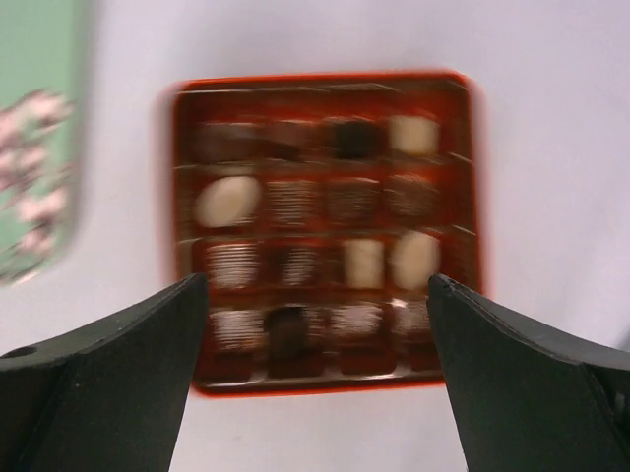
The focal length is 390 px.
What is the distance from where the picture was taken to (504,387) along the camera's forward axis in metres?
0.087

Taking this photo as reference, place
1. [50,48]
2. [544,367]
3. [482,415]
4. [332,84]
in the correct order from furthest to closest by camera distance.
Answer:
[50,48]
[332,84]
[482,415]
[544,367]

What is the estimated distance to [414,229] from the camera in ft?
0.765

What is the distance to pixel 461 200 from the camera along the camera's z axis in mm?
229

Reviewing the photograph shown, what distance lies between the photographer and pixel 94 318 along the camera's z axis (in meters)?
0.267

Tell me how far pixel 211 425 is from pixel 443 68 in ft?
1.010

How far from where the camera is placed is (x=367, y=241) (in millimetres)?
236

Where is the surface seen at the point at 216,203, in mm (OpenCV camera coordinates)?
(-63, -21, 235)

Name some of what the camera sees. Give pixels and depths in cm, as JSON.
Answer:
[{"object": "orange box", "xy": [326, 80], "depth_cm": 22.1}]

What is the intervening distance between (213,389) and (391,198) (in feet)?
0.506

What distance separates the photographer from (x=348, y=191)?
0.235 m

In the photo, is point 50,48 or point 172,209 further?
point 50,48

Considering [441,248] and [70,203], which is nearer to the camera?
[441,248]

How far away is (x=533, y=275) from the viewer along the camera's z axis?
0.920ft

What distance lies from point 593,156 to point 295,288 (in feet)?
0.785

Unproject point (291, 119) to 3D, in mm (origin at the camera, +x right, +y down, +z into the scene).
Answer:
(-17, -72, 234)

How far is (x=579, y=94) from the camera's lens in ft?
0.920

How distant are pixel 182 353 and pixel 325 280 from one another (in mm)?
124
